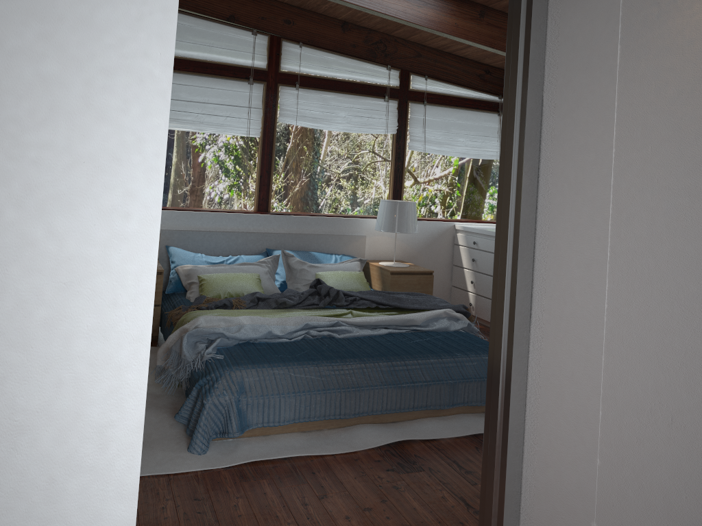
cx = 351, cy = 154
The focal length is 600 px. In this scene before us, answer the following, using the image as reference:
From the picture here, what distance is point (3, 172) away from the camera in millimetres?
513

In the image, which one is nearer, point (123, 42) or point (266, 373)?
point (123, 42)

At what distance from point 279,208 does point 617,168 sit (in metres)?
4.46

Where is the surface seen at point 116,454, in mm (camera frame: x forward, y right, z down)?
(546, -214, 274)

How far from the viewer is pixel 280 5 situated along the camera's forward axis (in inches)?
220

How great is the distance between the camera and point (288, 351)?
10.8 feet

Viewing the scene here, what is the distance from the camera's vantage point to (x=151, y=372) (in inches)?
142

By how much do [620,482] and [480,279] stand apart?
4510 millimetres

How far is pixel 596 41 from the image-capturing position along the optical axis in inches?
52.9

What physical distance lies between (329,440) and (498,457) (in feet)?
5.36

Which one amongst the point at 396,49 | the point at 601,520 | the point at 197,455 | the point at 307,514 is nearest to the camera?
the point at 601,520

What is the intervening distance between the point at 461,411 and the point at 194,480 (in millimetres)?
1514

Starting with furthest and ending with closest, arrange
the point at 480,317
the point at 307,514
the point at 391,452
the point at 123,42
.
the point at 480,317 > the point at 391,452 > the point at 307,514 > the point at 123,42

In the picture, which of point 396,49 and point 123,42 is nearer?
point 123,42

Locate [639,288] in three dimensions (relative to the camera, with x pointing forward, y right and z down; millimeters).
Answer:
(1187, 573, 266)

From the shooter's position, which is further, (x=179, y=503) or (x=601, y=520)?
(x=179, y=503)

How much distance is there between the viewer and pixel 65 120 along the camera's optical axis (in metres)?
0.53

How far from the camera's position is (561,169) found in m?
1.41

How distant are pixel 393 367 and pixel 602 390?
83.0 inches

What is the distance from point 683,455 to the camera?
1074 mm

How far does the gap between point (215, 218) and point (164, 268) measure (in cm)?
58

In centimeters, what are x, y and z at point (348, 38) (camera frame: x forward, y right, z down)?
(585, -2, -113)

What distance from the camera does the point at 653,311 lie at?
115cm
